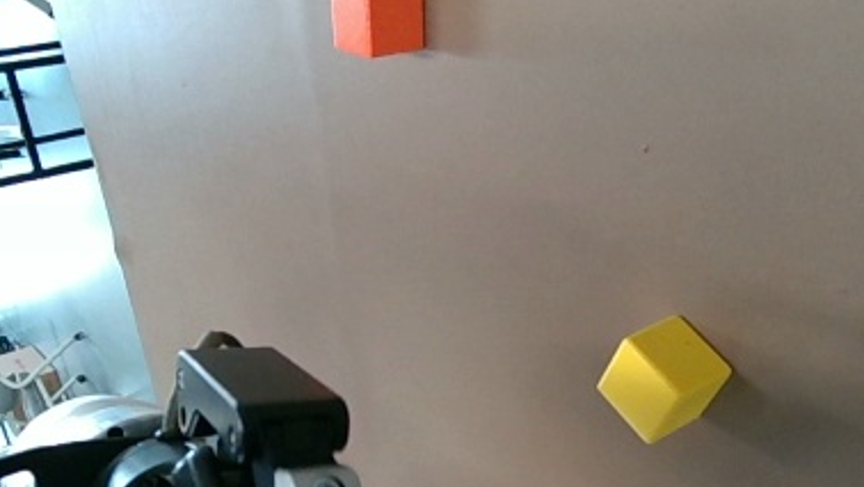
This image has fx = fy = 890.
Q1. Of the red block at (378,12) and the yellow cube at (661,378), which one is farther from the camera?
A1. The red block

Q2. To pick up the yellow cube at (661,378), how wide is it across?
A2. 6.7 centimetres

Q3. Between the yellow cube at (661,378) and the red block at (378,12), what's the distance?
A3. 33.1 centimetres

